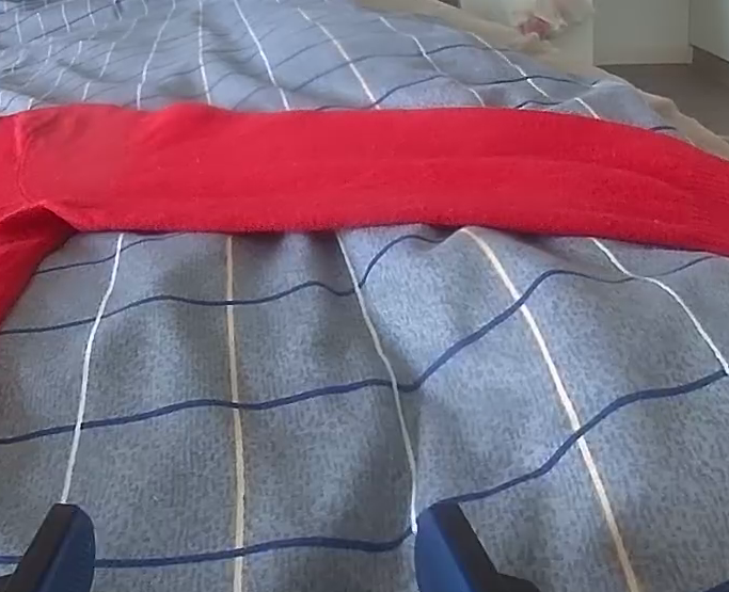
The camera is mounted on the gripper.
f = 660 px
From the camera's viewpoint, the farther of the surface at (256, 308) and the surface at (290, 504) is the surface at (256, 308).
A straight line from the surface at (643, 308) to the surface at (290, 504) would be 11.1 cm long.
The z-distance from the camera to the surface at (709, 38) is 210.7 cm.
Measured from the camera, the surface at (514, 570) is 12.9 cm away.
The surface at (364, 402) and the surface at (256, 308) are 5.8 cm apart.
